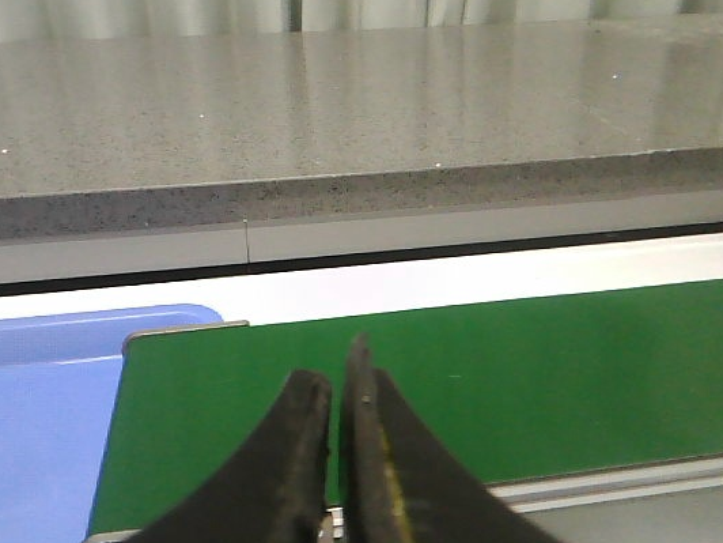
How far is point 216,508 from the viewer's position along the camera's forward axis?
7.1 centimetres

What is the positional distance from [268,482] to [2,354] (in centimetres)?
49.4

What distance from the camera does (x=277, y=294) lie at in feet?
1.939

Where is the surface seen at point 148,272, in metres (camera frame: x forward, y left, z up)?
(0.609, 0.196, -0.001)

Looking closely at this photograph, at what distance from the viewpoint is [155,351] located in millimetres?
410

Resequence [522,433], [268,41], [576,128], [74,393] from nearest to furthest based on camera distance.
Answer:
[522,433] → [74,393] → [576,128] → [268,41]

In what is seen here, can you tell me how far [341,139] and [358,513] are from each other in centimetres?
59.5

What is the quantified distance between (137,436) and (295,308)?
23.5cm

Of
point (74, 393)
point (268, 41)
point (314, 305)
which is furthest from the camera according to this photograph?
point (268, 41)

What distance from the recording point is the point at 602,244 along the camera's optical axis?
0.661 m

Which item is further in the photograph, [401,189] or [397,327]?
[401,189]

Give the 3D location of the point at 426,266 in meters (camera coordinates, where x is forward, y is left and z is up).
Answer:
(0.630, -0.061, 0.005)

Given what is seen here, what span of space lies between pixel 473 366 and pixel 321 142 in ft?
1.092

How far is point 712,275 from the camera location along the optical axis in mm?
607

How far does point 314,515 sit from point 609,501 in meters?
0.305

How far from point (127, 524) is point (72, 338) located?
0.235 meters

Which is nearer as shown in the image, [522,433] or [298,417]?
[298,417]

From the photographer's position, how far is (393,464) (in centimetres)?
8.1

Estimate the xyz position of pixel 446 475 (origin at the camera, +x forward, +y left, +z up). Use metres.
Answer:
(0.080, -0.010, -0.024)

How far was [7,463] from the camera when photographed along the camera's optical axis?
0.419 m

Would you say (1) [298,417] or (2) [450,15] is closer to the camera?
(1) [298,417]

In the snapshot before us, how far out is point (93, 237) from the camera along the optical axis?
0.578 m

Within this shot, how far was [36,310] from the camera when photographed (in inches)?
22.35
